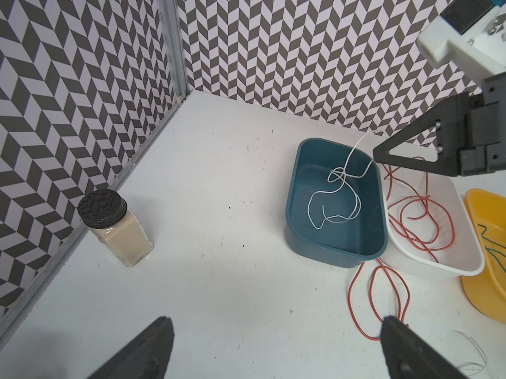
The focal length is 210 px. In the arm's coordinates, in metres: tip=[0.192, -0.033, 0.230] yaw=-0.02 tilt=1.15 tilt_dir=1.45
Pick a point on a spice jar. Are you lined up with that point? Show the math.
Spice jar: pixel (119, 229)
Spot straight below the gripper: (227, 362)
Error right in the picture ≈ -0.154 m
Error up in the picture ≈ 0.127 m
Picture right, in the arm's axes = (cos(yaw), sin(yaw)) = (cos(-0.02), sin(-0.02)) = (1.000, -0.020)
Picture up, in the arm's axes = (-sin(yaw), cos(yaw)) = (0.020, 1.000)
Move = error right * picture right + error up * picture up = -0.154 * (1.000, -0.020) + 0.127 * (0.020, 1.000) = (-0.151, 0.130) m
Goal = tip + move = (0.192, -0.033) + (-0.151, 0.130) = (0.041, 0.097) m
Length of the move = sqrt((-0.151)^2 + 0.130^2) = 0.199 m
Lined up (within 0.02 m)? 0.199 >= 0.02, so no
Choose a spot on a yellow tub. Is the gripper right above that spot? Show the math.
Yellow tub: pixel (486, 296)
Spot straight below the gripper: (227, 362)
Error right in the picture ≈ 0.405 m
Error up in the picture ≈ 0.078 m
Picture right, in the arm's axes = (cos(yaw), sin(yaw)) = (cos(-0.02), sin(-0.02)) = (1.000, -0.020)
Picture up, in the arm's axes = (-sin(yaw), cos(yaw)) = (0.020, 1.000)
Move = error right * picture right + error up * picture up = 0.405 * (1.000, -0.020) + 0.078 * (0.020, 1.000) = (0.407, 0.070) m
Goal = tip + move = (0.192, -0.033) + (0.407, 0.070) = (0.599, 0.037) m
Length of the move = sqrt(0.407^2 + 0.070^2) = 0.413 m
Lined up (within 0.02 m)? 0.413 >= 0.02, so no
